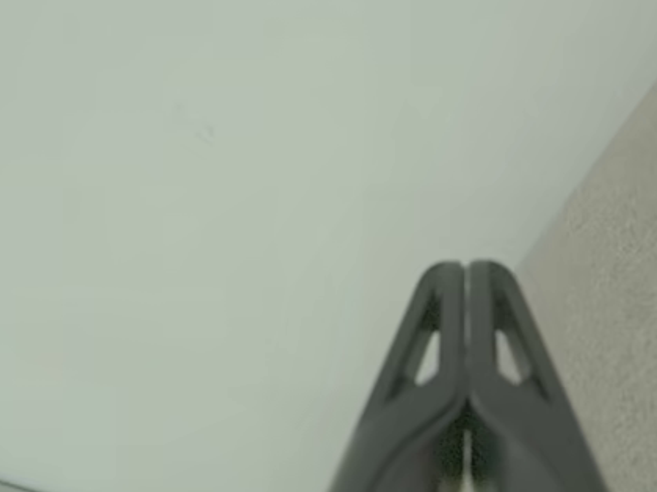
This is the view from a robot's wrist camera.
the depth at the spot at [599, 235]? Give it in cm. About 38.2 cm
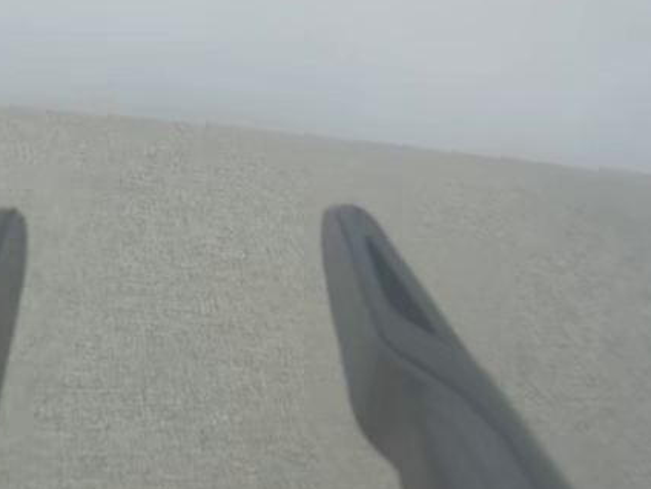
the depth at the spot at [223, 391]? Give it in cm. About 30.5 cm
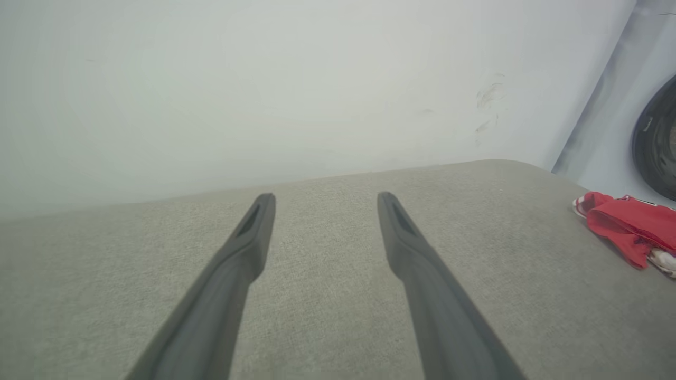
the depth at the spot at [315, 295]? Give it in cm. About 22.1 cm
